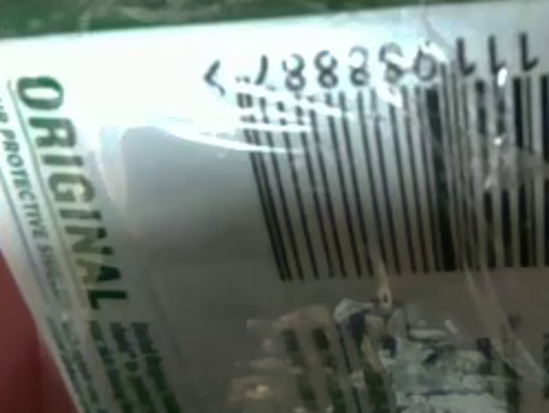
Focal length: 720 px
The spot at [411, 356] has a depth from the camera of 6 cm.
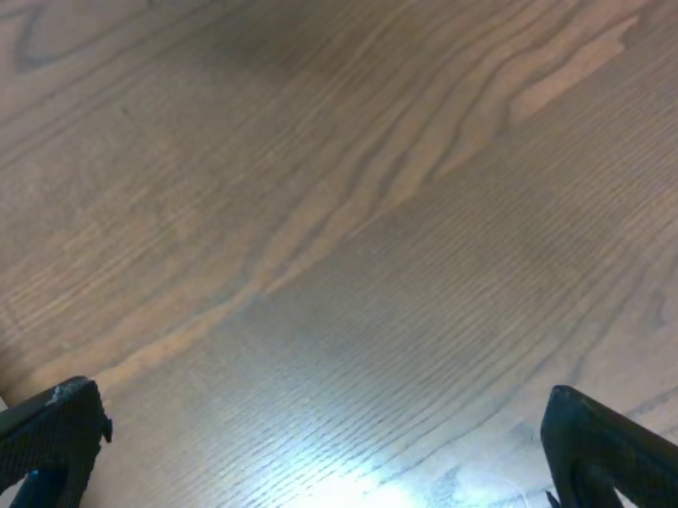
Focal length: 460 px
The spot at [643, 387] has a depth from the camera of 34 cm.
